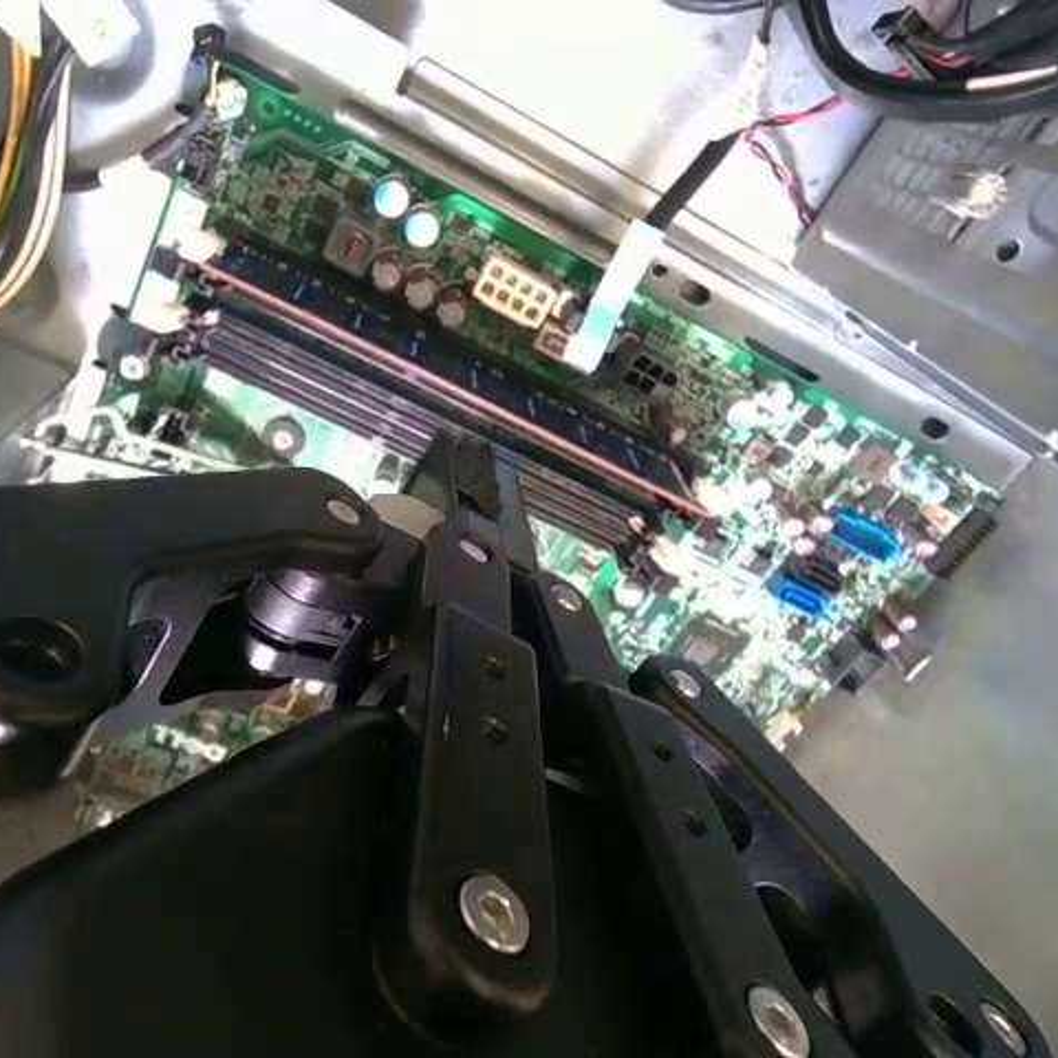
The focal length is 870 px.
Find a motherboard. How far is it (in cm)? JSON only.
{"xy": [333, 309], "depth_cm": 20.3}
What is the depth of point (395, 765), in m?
0.082
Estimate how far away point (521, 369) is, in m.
0.228
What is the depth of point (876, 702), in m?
0.268
